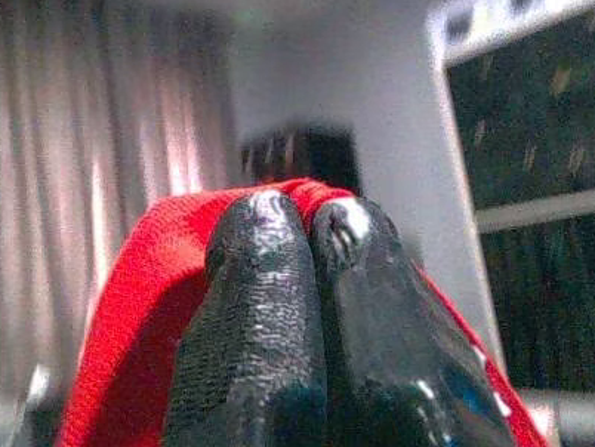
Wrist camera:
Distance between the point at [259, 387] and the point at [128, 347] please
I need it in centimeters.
Straight line: 4 centimeters.
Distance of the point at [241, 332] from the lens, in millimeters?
About 63 millimeters from the camera.
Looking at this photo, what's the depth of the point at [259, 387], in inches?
Looks like 2 inches.
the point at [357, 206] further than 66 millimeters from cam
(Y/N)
Y
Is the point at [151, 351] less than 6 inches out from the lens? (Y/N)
Y
